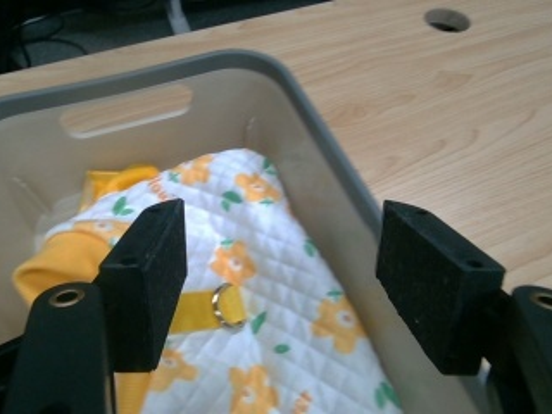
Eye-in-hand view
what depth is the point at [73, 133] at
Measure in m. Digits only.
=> 0.228
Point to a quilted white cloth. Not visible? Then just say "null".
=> [287, 285]
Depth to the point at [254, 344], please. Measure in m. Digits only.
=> 0.198
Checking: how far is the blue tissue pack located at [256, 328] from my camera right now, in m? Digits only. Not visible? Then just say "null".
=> null
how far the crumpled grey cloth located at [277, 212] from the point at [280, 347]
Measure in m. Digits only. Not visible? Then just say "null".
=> null
